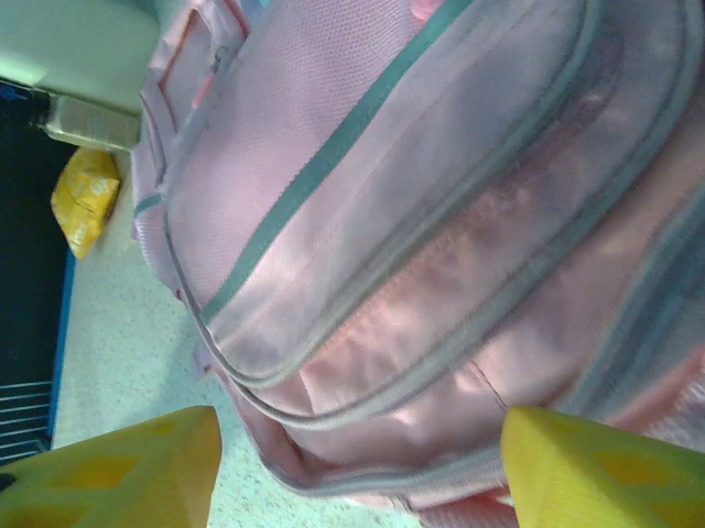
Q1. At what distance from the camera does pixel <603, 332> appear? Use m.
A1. That's 0.125m.

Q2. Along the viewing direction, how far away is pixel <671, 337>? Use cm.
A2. 11.9cm, roughly.

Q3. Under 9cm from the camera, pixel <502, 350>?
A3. No

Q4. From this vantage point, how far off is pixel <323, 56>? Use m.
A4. 0.184m or so.

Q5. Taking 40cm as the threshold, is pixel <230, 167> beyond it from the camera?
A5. No

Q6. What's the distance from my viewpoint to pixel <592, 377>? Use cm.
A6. It's 12.8cm away.

